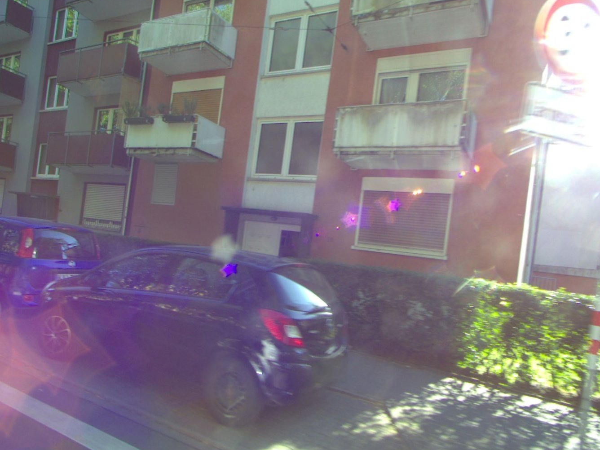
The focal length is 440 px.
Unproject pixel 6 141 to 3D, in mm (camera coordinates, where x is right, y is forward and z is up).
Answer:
(-12204, 18049, 3337)

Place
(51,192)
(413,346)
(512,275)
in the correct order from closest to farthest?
(413,346)
(512,275)
(51,192)

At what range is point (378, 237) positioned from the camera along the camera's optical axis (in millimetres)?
10276

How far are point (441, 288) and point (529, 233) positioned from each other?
11.7 feet

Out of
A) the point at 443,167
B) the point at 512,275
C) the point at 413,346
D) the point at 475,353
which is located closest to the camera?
the point at 475,353

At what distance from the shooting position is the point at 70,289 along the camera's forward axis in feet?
16.1

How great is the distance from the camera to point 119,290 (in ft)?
14.7

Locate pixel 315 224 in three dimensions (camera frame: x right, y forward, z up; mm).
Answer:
(380, 10964, -5)

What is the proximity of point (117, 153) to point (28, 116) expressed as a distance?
7.49 metres

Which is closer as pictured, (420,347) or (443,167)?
(420,347)

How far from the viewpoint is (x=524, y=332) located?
237 inches

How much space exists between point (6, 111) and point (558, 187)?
28.3m

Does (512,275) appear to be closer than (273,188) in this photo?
Yes

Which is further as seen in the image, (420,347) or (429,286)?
(420,347)

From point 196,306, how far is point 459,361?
185 inches

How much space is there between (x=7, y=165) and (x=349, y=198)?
1552 cm

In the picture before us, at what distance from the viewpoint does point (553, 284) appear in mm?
20940

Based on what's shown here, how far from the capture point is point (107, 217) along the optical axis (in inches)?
609

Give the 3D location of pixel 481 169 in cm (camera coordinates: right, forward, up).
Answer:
(371, 940, 108)

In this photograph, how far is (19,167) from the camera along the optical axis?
723 inches

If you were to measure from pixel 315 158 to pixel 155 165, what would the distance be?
5364 mm

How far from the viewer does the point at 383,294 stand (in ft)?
23.2

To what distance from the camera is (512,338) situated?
6085 millimetres
